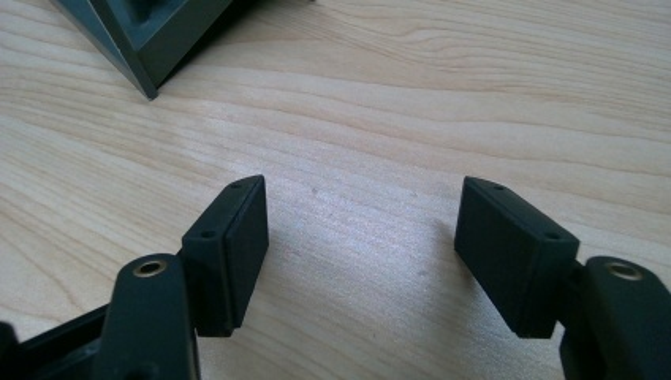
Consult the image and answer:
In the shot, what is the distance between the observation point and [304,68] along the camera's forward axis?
0.144 m

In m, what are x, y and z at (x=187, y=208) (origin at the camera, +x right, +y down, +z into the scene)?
(-0.048, 0.006, 0.112)

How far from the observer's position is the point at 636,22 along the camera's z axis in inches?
6.34

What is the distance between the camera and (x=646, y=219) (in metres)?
0.111

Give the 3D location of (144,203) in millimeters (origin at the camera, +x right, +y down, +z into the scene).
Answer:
(-63, 5, 113)

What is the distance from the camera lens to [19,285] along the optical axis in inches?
3.92

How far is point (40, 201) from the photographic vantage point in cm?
11.3

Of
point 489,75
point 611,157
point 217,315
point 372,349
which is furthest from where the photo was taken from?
point 489,75

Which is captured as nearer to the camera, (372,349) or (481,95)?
(372,349)

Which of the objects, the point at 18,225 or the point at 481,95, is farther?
the point at 481,95

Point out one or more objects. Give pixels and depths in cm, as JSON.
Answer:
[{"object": "basket", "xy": [151, 40], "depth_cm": 12.4}]

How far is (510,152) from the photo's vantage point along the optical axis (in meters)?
0.124

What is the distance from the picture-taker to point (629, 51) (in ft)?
0.496

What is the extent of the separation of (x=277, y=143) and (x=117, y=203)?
0.185 ft

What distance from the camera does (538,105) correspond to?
13.5cm

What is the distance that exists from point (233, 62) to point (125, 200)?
0.071m

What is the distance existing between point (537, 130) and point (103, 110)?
0.166 metres
